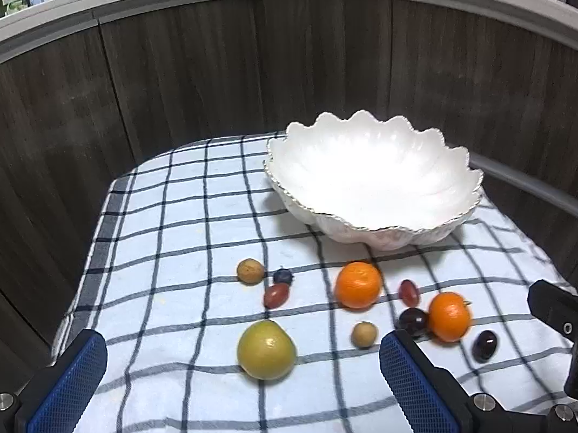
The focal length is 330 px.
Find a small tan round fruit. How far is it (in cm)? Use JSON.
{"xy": [365, 332], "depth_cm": 25.9}
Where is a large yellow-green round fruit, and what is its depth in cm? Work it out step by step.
Pixel: (266, 349)
Edge pixels: (246, 372), (285, 332)
Size in pixels = sqrt((285 - 246)**2 + (372 - 332)**2) = 56 px
True size ~ 4.2 cm
Depth = focal length * true size / size in pixels = 330 * 4.2 / 56 = 24.8 cm
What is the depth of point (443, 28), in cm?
47.1
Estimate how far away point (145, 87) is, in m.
0.625
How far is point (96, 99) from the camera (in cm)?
55.4
